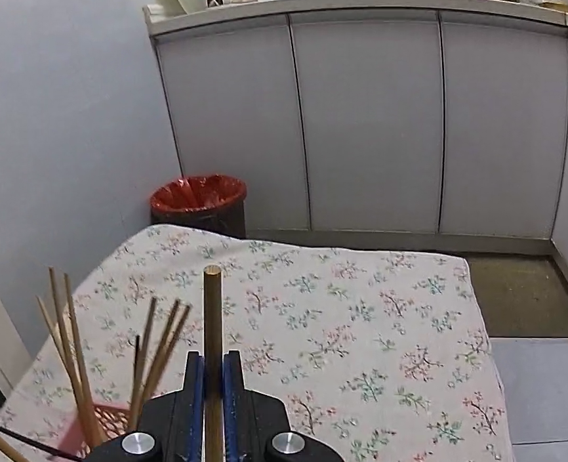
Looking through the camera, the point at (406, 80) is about ninety-eight centimetres away.
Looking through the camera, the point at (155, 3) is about one hundred three centimetres away.
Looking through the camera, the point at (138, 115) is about ninety-nine centimetres away.
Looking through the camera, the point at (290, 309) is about fifty-six centimetres away.
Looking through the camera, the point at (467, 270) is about sixty-one centimetres away.
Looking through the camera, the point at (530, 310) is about ninety-four centimetres away.
